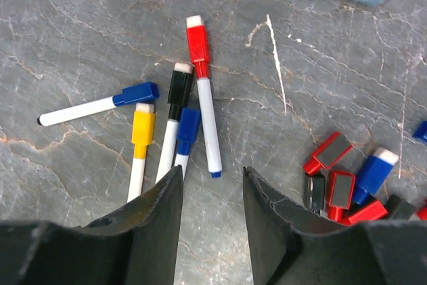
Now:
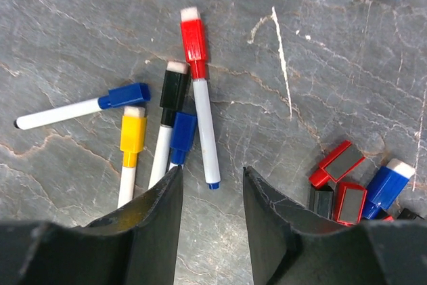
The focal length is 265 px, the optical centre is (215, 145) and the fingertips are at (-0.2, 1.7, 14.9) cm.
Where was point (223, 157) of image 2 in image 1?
[224, 149]
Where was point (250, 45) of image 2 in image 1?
[247, 48]
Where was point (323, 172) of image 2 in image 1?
[316, 161]
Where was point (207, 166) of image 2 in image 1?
[210, 156]
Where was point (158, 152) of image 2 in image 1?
[166, 145]
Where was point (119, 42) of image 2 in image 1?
[132, 47]
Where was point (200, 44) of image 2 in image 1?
[203, 47]
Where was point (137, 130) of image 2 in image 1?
[147, 125]
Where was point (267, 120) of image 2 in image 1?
[264, 115]
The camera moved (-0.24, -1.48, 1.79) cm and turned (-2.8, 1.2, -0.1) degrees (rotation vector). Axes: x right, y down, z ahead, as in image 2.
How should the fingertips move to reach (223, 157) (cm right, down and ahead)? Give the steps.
In image 1: (224, 149)
Lens distortion: small
With the camera's turn undone = (224, 149) rotated by (2.8, -1.2, 0.1) degrees = (218, 136)
Shift in y = 136 - 157 = -21 px
Pixels from centre = 136 - 145 = -9 px
Depth = (focal length × move down - pixels from centre × move ahead) / shift = (265 × (-1.48) - (-9) × 1.79) / (-21) = (-392.2 - (-16.11)) / (-21) = -376.09 / (-21) = 17.9 cm
Right of the camera = (x - centre x) × depth / focal length = (223 - 215) × 17.9 / 265 = 0.5 cm
Down from the camera = (y - centre y) × depth / focal length = (157 - 145) × 17.9 / 265 = 0.8 cm
Offset = (right, down, depth) - fingertips = (0.5, 0.8, 17.9) - (-0.2, 1.7, 14.9) = (0.7, -0.9, 3.0) cm
Between the fingers? no
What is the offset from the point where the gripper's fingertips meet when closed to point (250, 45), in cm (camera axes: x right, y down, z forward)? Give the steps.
In image 1: (247, 48)
Lens distortion: small
With the camera's turn undone = (247, 48) rotated by (2.8, -1.2, 0.1) degrees = (242, 33)
Shift in y = 33 - 45 = -12 px
Pixels from centre = 33 - 145 = -112 px
Depth = (focal length × move down - pixels from centre × move ahead) / shift = (265 × (-1.48) - (-112) × 1.79) / (-12) = (-392.2 - (-200.48)) / (-12) = -191.72 / (-12) = 16.0 cm
Right of the camera = (x - centre x) × depth / focal length = (250 - 215) × 16.0 / 265 = 2.1 cm
Down from the camera = (y - centre y) × depth / focal length = (45 - 145) × 16.0 / 265 = -6.0 cm
Offset = (right, down, depth) - fingertips = (2.1, -6.0, 16.0) - (-0.2, 1.7, 14.9) = (2.3, -7.7, 1.1) cm
Between the fingers? no
